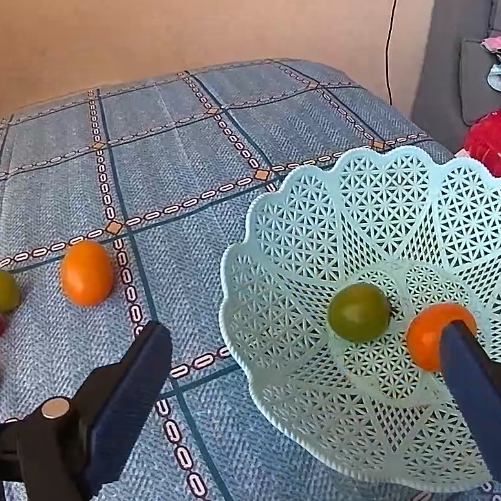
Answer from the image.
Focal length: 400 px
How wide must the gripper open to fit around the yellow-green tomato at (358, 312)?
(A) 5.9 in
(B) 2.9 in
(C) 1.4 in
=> (C) 1.4 in
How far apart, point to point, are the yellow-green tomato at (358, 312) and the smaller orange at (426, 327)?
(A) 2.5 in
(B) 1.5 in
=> (B) 1.5 in
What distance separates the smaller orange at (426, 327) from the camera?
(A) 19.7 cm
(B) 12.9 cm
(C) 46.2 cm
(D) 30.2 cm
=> (A) 19.7 cm
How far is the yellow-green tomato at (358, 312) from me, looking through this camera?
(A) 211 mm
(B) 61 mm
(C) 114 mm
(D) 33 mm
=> (A) 211 mm
